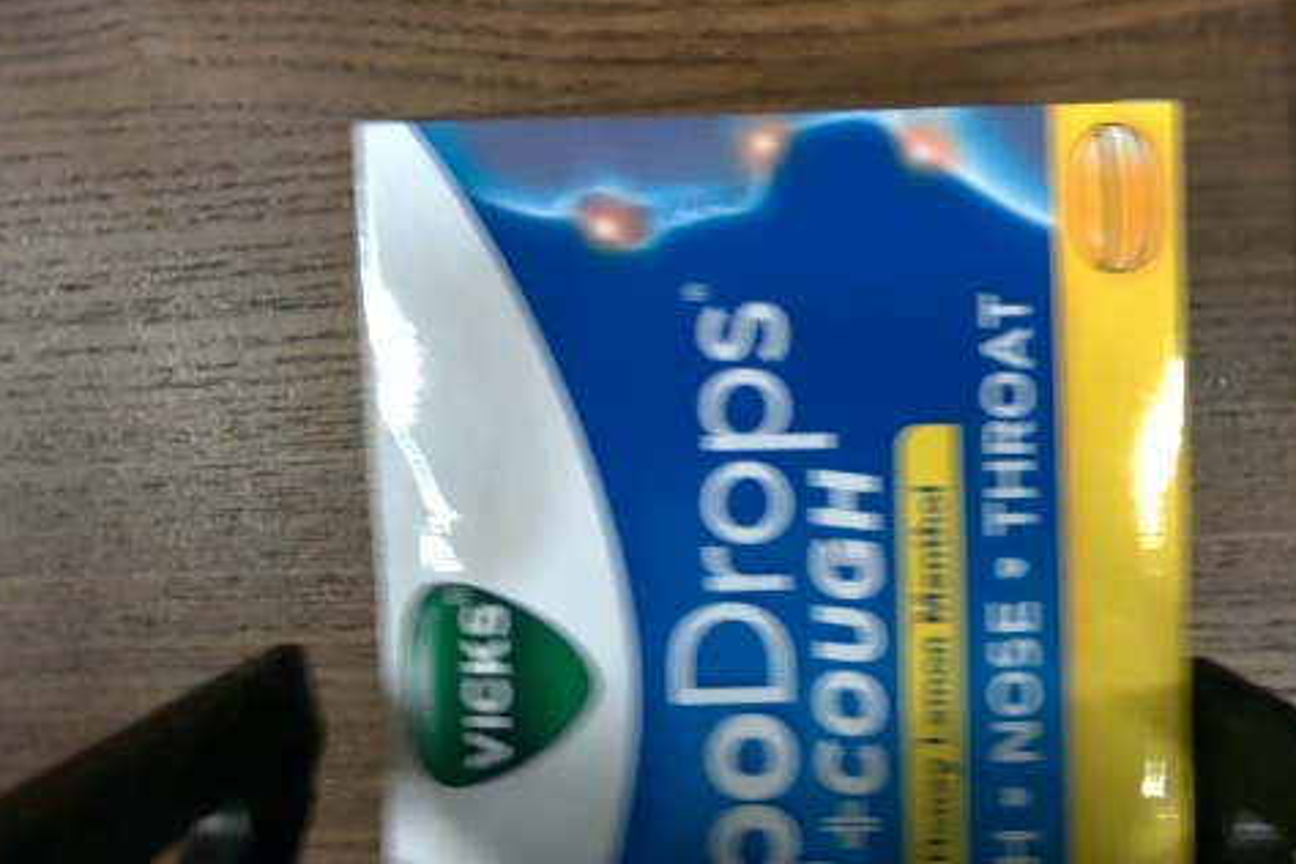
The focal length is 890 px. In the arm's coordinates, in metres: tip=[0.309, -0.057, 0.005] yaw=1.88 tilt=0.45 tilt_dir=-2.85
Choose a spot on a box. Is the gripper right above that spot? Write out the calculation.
Box: pixel (777, 425)
Going straight down, the gripper lands at: (752, 694)
Gap right in the image ≈ 0.002 m
Gap up in the image ≈ 0.029 m
Image right, in the arm's axes = (cos(yaw), sin(yaw)) = (cos(1.88), sin(1.88)) = (-0.304, 0.953)
Image up, in the arm's axes = (-sin(yaw), cos(yaw)) = (-0.953, -0.304)
Move = gap right * image right + gap up * image up = 0.002 * (-0.304, 0.953) + 0.029 * (-0.953, -0.304) = (-0.028, -0.007) m
Target = tip + move = (0.309, -0.057) + (-0.028, -0.007) = (0.281, -0.064) m
Distance to move = sqrt((-0.028)^2 + (-0.007)^2) = 0.029 m
Lined up (within 0.02 m)? 0.029 >= 0.02, so no
